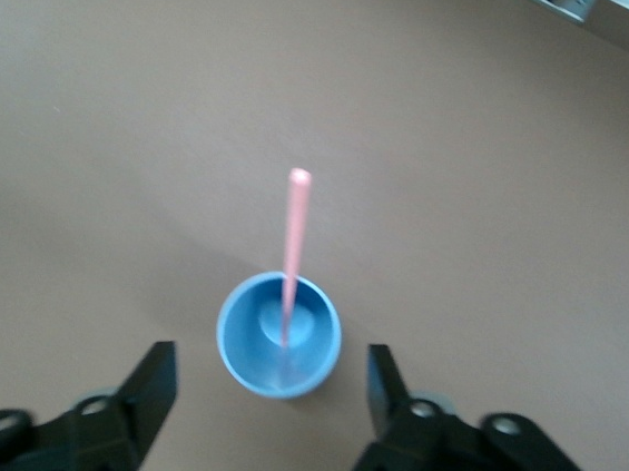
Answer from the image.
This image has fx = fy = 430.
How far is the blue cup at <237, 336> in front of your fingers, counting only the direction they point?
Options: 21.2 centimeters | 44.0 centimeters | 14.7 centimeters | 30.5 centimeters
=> 14.7 centimeters
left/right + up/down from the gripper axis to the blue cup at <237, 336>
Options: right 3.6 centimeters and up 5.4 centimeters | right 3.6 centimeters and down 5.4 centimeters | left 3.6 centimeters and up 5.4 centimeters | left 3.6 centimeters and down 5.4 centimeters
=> left 3.6 centimeters and down 5.4 centimeters
